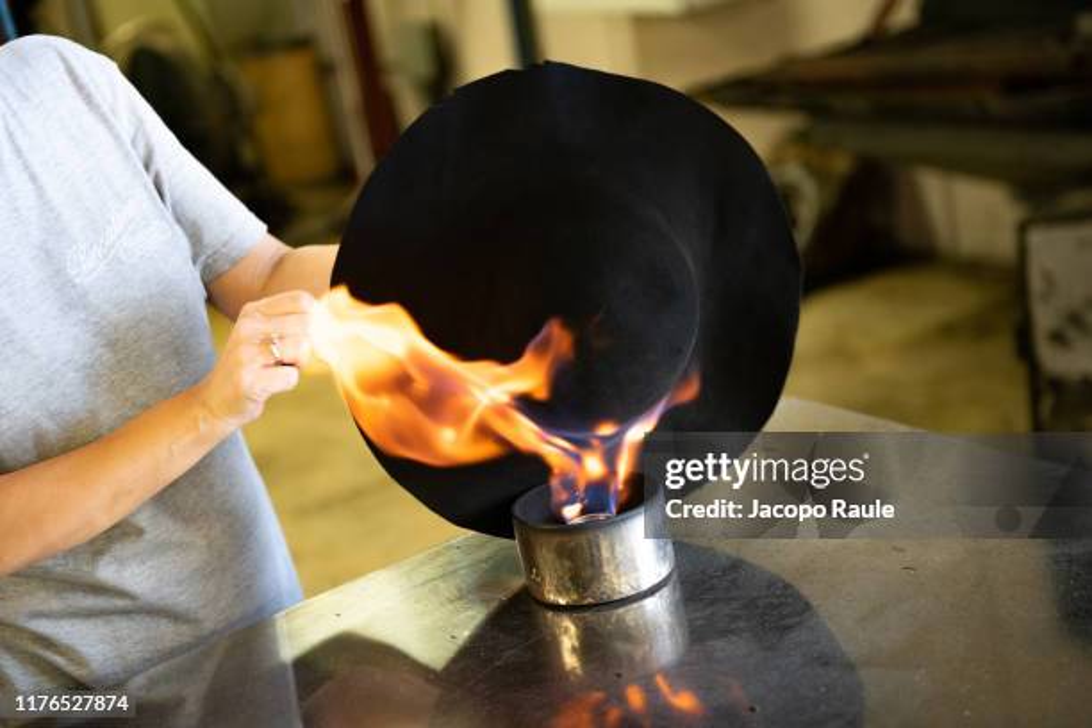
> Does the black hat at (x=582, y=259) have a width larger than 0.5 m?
no
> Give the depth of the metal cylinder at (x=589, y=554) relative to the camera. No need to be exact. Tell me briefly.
About 1.6 m.
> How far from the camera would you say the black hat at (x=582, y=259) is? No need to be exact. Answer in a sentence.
It's roughly 1.6 m from the lens.
